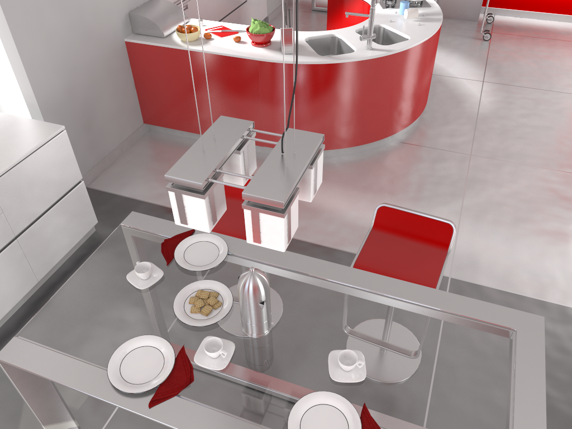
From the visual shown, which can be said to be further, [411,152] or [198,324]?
[411,152]

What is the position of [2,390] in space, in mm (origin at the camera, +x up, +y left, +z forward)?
(-941, 1513, 2645)

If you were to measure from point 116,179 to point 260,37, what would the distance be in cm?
163

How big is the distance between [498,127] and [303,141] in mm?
3919

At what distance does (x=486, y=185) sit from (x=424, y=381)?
2765mm

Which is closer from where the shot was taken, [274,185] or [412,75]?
[274,185]

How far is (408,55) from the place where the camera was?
12.9ft

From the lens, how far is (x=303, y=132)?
130cm

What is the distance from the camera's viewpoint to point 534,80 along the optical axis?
5.33 m

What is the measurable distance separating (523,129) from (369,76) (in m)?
1.74

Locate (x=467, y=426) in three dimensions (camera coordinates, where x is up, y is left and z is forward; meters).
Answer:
(-0.62, -0.53, 1.44)

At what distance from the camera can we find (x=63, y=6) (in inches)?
134

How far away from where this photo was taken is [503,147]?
14.3ft

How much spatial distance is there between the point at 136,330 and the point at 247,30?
112 inches

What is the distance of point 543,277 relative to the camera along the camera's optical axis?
3.20 m

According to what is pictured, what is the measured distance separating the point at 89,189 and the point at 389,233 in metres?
2.62

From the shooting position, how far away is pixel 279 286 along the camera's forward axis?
1.86 meters

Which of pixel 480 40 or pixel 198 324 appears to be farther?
pixel 480 40

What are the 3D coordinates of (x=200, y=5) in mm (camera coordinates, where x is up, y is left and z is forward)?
(2132, 876, 5062)

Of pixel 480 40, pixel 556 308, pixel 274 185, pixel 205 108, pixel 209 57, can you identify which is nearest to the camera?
pixel 274 185

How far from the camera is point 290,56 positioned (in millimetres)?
3753

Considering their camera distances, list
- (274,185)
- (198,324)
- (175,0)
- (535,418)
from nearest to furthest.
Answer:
(274,185) < (535,418) < (198,324) < (175,0)

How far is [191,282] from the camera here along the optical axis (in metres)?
1.88
